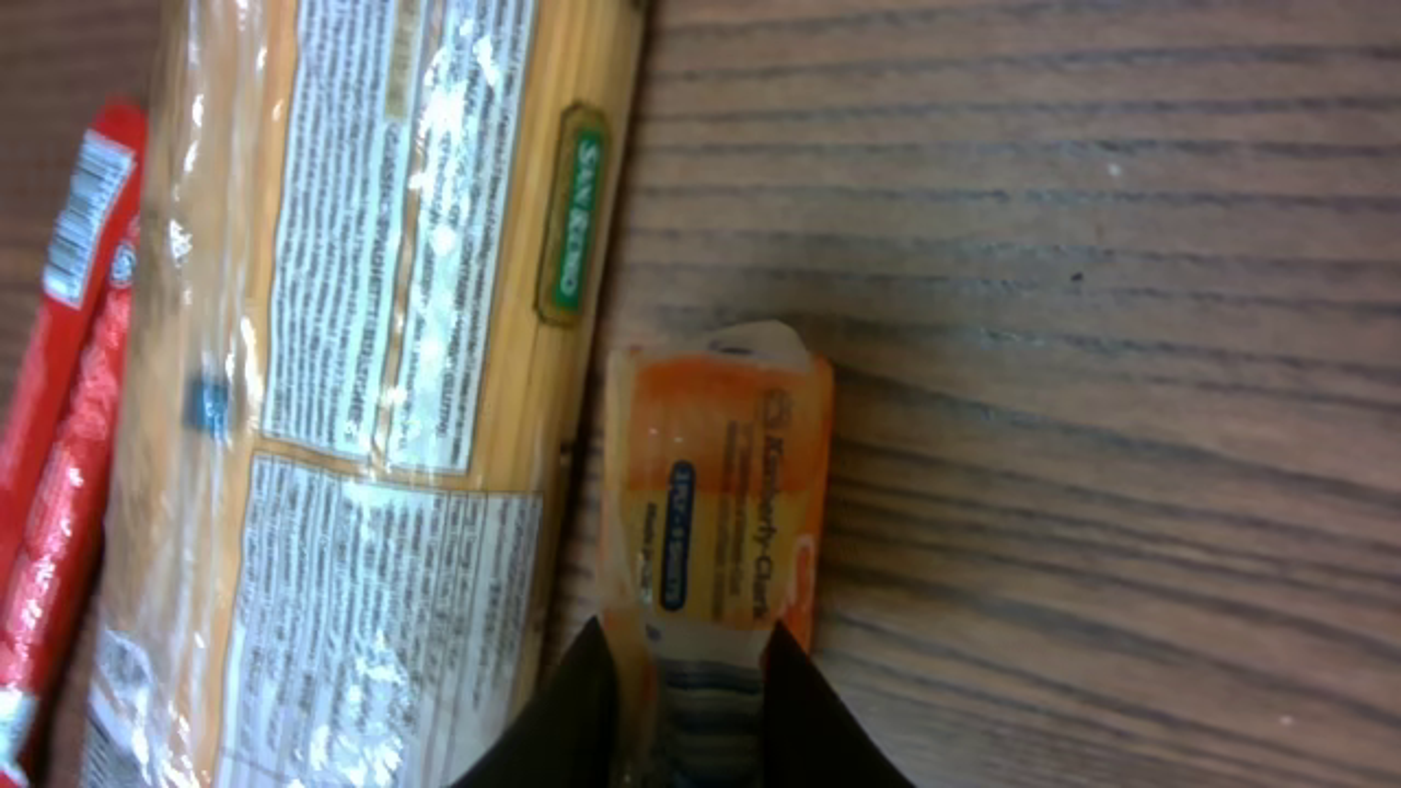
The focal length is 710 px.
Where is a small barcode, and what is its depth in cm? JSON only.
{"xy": [103, 160], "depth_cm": 14.3}
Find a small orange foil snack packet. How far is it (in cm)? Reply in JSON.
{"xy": [723, 397], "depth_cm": 7.8}
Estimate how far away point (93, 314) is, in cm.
14.2
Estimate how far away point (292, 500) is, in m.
0.103
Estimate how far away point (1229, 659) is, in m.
0.108
